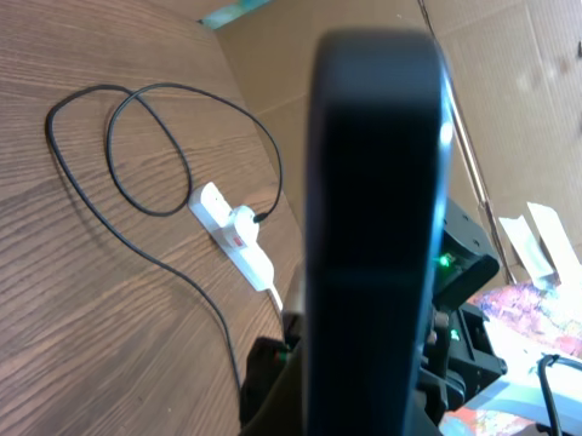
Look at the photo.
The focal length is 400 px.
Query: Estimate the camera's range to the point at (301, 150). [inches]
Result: About 37.1 in.
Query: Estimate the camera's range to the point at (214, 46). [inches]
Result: About 34.9 in.
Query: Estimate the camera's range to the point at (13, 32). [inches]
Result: About 16.5 in.
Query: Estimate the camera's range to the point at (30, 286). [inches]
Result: About 13.6 in.
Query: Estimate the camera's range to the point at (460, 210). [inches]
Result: About 9.5 in.
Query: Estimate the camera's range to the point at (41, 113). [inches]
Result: About 16.3 in.
